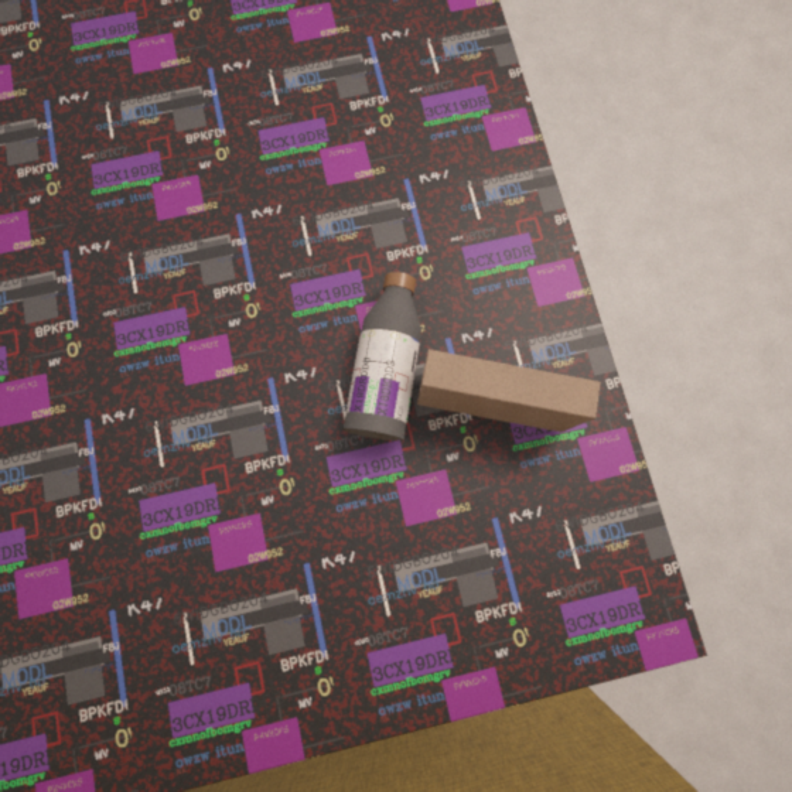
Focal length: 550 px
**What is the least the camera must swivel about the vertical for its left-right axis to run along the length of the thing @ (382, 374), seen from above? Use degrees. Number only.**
81

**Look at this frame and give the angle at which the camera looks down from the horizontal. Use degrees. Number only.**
79

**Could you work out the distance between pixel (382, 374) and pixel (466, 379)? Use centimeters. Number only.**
7.8

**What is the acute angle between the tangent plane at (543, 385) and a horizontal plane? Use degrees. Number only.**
0

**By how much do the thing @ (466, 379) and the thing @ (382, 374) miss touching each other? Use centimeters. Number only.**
0.7

